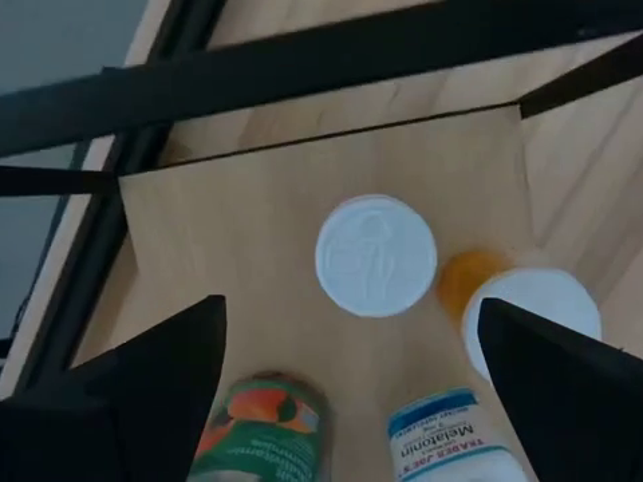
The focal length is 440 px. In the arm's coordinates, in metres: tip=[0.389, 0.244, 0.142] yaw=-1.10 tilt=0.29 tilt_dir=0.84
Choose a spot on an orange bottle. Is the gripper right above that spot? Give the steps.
Orange bottle: pixel (468, 279)
Where the gripper would land: (364, 297)
Error right in the image ~ 0.042 m
Error up in the image ~ 0.000 m
Image right, in the arm's axes = (cos(yaw), sin(yaw)) = (cos(-1.10), sin(-1.10)) = (0.454, -0.891)
Image up, in the arm's axes = (-sin(yaw), cos(yaw)) = (0.891, 0.454)
Move = error right * image right + error up * image up = 0.042 * (0.454, -0.891) + 0.000 * (0.891, 0.454) = (0.019, -0.037) m
Target = tip + move = (0.389, 0.244) + (0.019, -0.037) = (0.408, 0.207) m
Distance to move = sqrt(0.019**2 + (-0.037)**2) = 0.042 m
Lined up (within 0.02 m)? 0.042 >= 0.02, so no
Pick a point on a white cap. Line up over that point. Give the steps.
White cap: pixel (375, 255)
Where the gripper would land: (364, 297)
Error right in the image ~ 0.004 m
Error up in the image ~ 0.014 m
Image right, in the arm's axes = (cos(yaw), sin(yaw)) = (cos(-1.10), sin(-1.10)) = (0.454, -0.891)
Image up, in the arm's axes = (-sin(yaw), cos(yaw)) = (0.891, 0.454)
Move = error right * image right + error up * image up = 0.004 * (0.454, -0.891) + 0.014 * (0.891, 0.454) = (0.014, 0.003) m
Target = tip + move = (0.389, 0.244) + (0.014, 0.003) = (0.403, 0.247) m
Distance to move = sqrt(0.014**2 + 0.003**2) = 0.014 m
Lined up before the move (within 0.02 m)? 0.014 < 0.02, so yes
